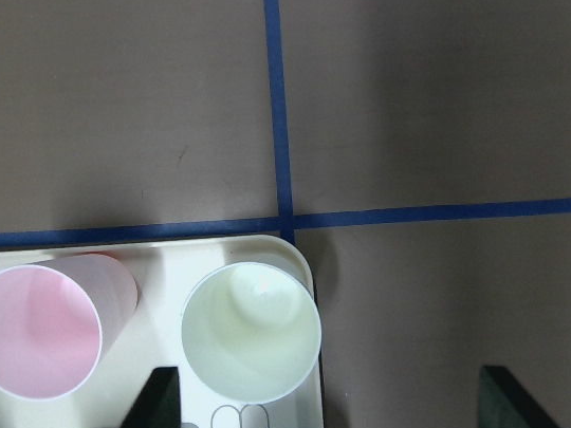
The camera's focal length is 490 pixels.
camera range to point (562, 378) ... 325 mm
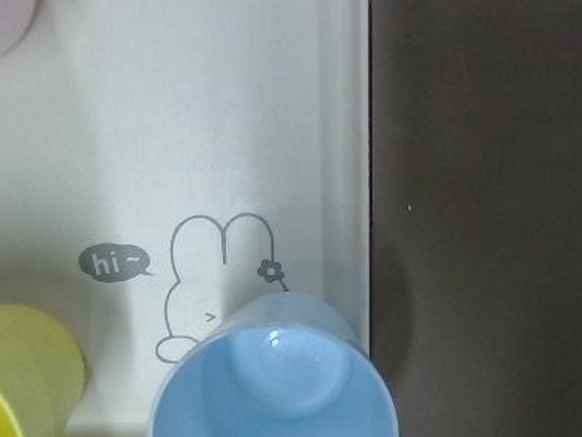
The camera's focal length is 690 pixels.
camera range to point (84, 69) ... 258 mm
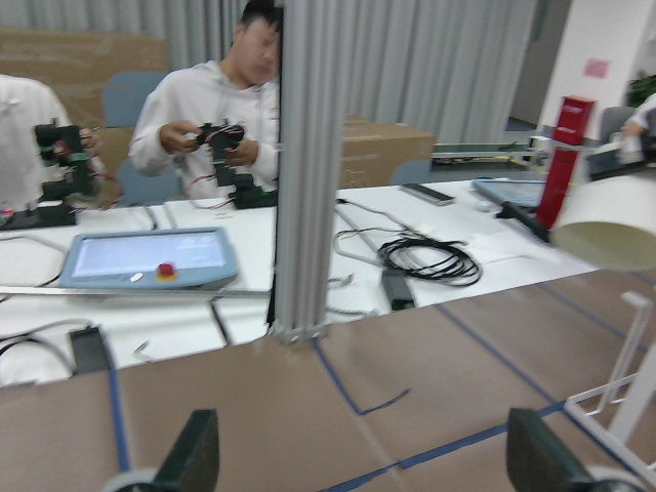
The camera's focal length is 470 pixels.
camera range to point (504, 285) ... 834 mm
